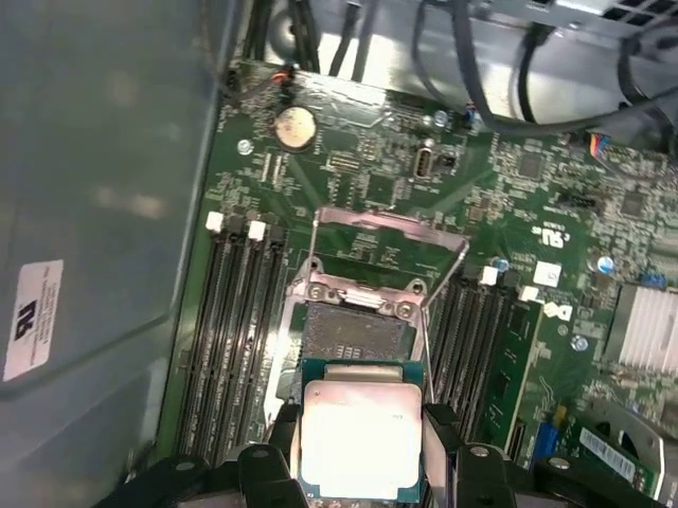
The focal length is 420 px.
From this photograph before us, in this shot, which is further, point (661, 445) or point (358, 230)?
point (358, 230)

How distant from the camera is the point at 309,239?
0.220 m

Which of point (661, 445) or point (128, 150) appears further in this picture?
point (661, 445)

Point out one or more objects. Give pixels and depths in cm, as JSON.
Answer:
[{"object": "open socket", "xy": [355, 329], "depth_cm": 21.9}, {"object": "cpu", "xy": [360, 434], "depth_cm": 15.0}]

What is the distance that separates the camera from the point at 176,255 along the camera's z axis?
8.09 inches

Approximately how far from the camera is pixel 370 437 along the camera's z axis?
150 millimetres

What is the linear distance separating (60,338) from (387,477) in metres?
0.118

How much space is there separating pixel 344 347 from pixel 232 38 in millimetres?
169

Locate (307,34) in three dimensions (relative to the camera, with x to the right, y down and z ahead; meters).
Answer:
(-0.016, -0.119, 0.220)

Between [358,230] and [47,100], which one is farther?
[358,230]

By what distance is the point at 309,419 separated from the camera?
148mm

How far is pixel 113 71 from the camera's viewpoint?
11.9 centimetres

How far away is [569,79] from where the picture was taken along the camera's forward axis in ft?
0.749

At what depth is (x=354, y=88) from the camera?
0.214 metres

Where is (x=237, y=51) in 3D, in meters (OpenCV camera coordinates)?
(-0.052, -0.110, 0.219)

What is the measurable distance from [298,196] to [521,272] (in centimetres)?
12.5

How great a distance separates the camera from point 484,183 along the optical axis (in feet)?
0.719

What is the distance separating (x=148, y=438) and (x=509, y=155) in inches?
9.57
